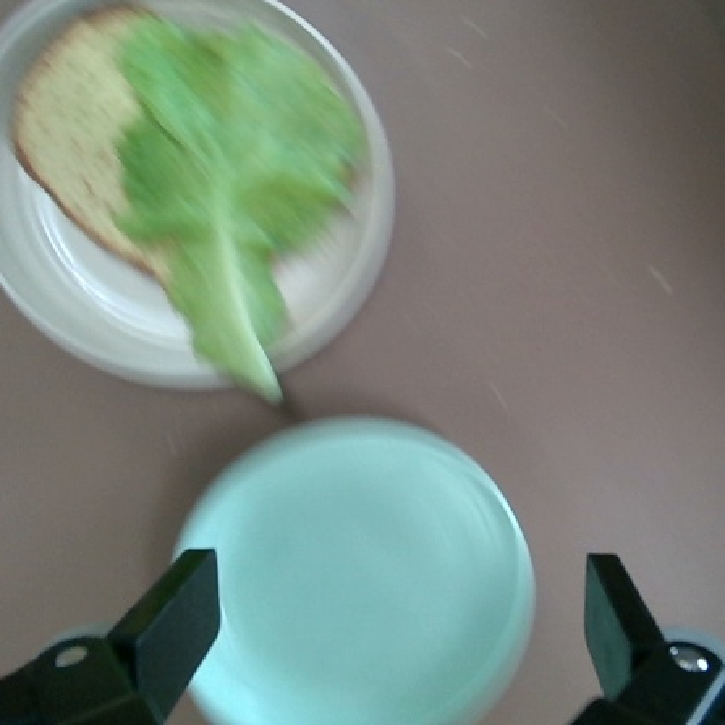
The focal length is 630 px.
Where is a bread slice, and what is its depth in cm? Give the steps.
Position in the image: (76, 105)
Endpoints: (77, 19), (92, 239)
Size in the image = √((92 - 77)² + (239 - 19)²) = 221 px
Real size ≈ 10.1 cm
Distance = focal length × real size / size in the image = 630 × 10.1 / 221 = 28.8 cm
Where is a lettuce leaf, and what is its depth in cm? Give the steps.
Position in the image: (241, 149)
Endpoints: (174, 304), (264, 32)
Size in the image = √((264 - 174)² + (304 - 32)²) = 287 px
Real size ≈ 14.1 cm
Distance = focal length × real size / size in the image = 630 × 14.1 / 287 = 31.0 cm
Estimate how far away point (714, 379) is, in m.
0.405
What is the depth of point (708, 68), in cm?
38.1
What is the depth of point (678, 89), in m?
0.379
